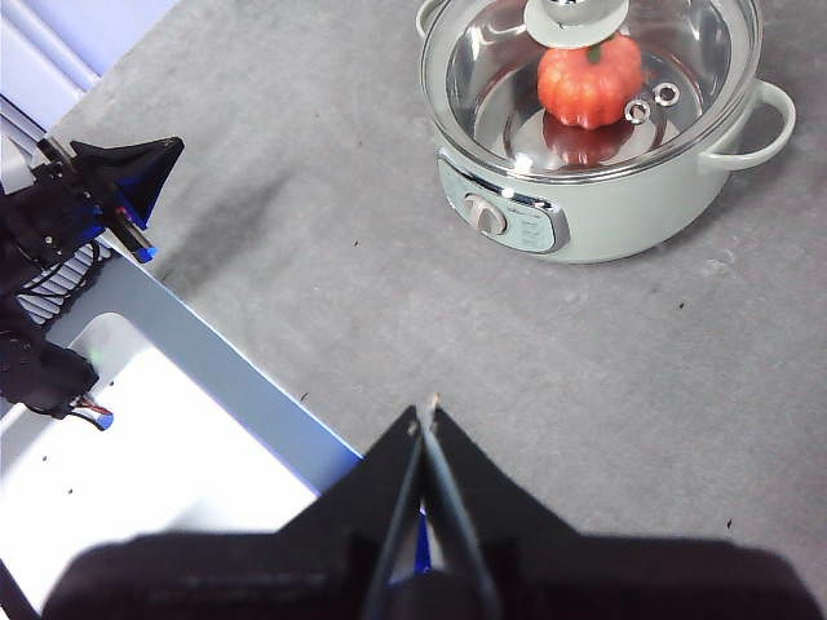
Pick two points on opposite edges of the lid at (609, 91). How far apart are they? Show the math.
True size ≈ 22.9 cm
Edges: (424, 91), (748, 91)
Apparent size = 748 − 424 = 324 px
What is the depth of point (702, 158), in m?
0.391
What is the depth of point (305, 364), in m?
0.539
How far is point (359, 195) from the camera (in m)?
0.602
